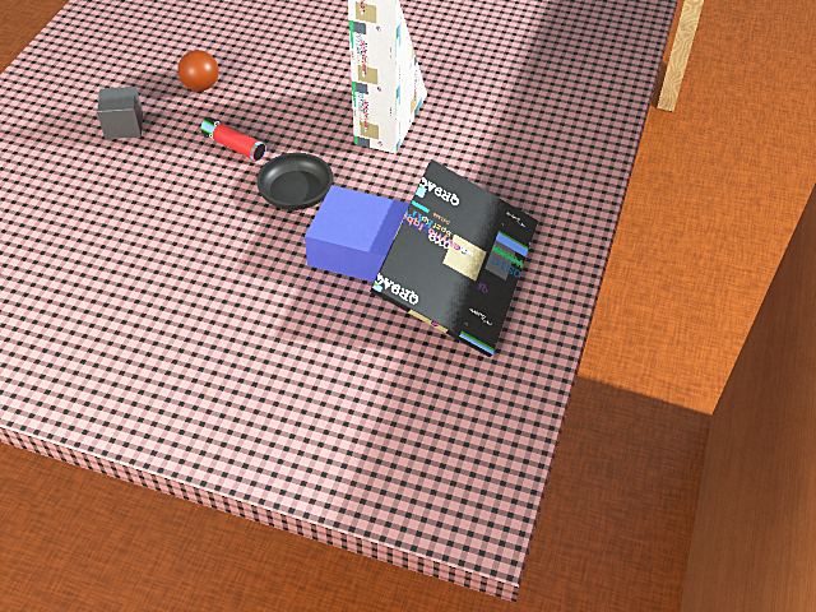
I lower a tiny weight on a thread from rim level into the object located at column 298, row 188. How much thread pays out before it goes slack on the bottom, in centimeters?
1.2

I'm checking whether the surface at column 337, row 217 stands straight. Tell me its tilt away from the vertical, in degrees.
90

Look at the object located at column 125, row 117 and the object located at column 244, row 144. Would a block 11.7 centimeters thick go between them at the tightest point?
No

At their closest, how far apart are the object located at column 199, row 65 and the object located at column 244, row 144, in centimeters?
4.6

